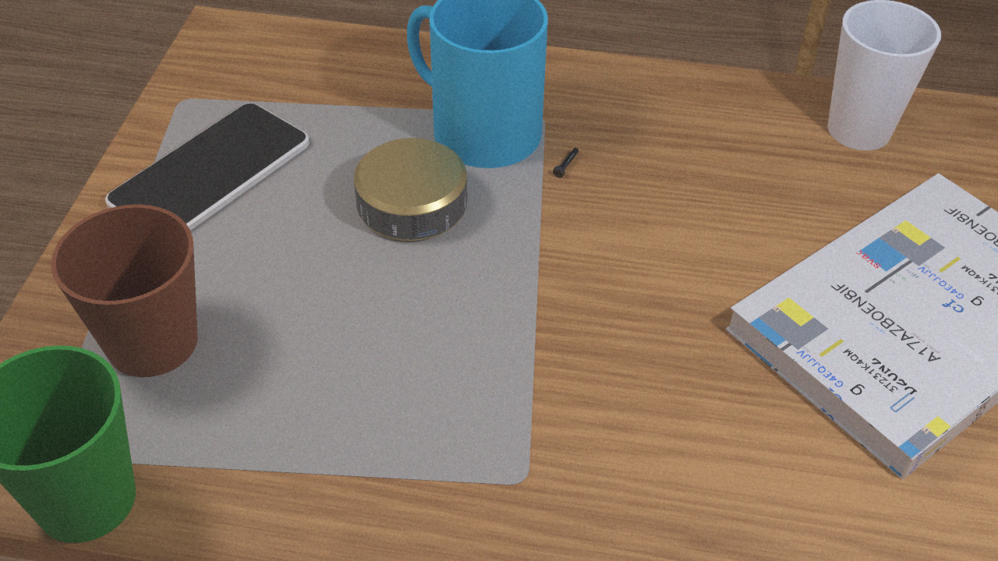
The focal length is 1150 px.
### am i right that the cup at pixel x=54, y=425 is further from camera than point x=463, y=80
nope

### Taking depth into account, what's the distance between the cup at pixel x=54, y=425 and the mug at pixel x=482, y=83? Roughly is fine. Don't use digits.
thirty-eight centimetres

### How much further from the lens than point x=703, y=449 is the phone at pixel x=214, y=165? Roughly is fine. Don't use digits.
sixteen centimetres

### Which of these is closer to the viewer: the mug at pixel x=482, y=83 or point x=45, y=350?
point x=45, y=350

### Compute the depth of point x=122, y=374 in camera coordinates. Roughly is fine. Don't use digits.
seventy-seven centimetres

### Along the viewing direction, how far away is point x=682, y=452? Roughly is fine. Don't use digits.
seventy-four centimetres

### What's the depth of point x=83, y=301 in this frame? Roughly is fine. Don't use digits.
seventy centimetres

